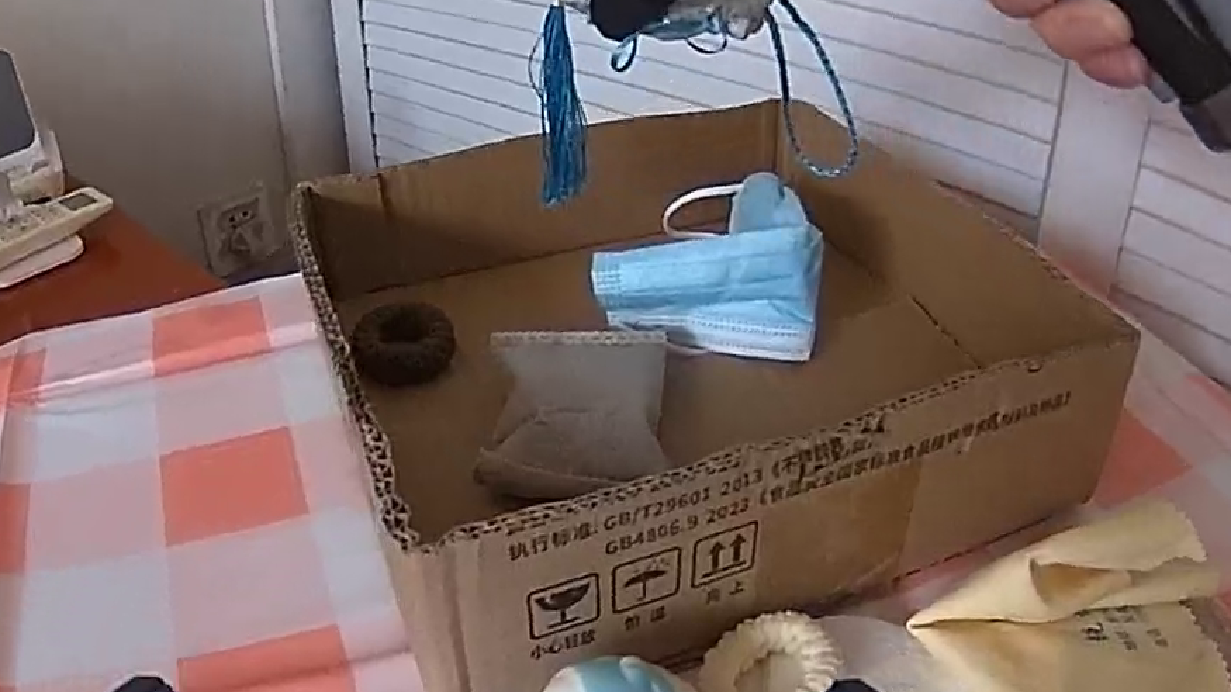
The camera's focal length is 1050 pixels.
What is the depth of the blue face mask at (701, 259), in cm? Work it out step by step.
True span ≈ 7.9 cm
Edges: (610, 251), (820, 271)
Span in the image = √((820 - 610)² + (271 - 251)²) = 211 px
Depth = focal length · true span / span in the image = 1050 · 7.9 / 211 = 39.3 cm
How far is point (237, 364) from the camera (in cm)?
45.1
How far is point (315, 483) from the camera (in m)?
0.387
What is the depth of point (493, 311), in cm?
45.3
